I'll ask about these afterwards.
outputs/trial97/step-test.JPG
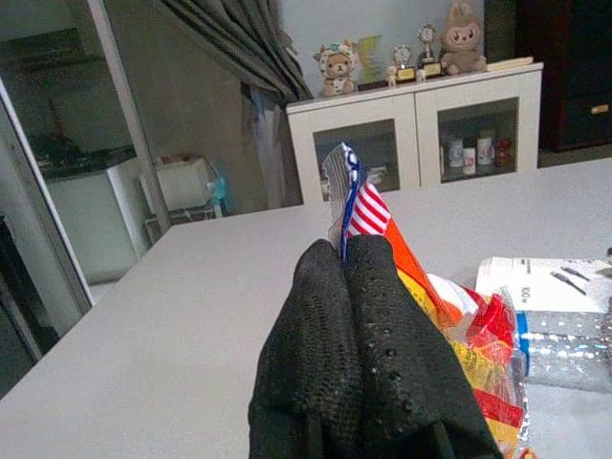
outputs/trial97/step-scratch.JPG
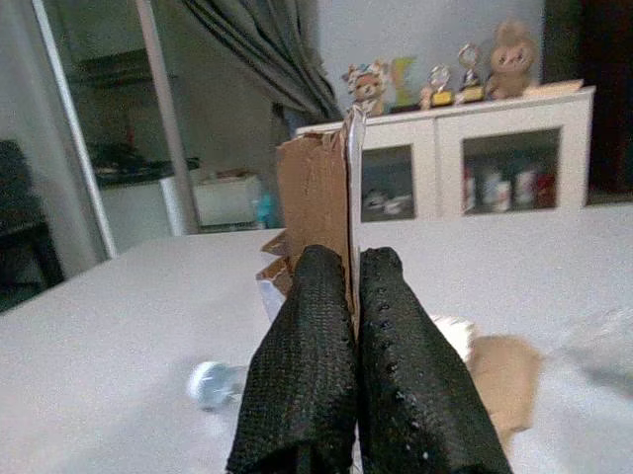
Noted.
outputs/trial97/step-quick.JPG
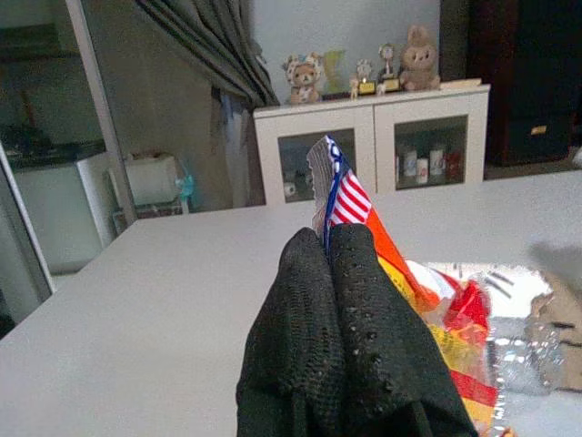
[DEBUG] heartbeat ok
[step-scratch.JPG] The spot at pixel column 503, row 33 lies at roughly 114 cm from the camera.
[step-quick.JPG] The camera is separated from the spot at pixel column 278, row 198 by 112 cm.
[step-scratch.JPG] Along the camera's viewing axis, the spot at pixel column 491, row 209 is 106 cm out.
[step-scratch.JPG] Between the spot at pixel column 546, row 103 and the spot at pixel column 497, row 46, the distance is 32 cm.
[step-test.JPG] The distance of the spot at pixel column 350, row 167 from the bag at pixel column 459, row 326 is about 7 cm.
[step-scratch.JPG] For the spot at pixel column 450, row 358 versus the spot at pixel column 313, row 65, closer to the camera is the spot at pixel column 450, row 358.
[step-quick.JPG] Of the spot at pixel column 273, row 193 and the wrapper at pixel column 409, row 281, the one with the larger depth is the spot at pixel column 273, row 193.
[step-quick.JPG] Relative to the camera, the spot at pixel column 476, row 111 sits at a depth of 110 cm.
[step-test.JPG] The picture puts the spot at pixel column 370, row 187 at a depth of 11 cm.
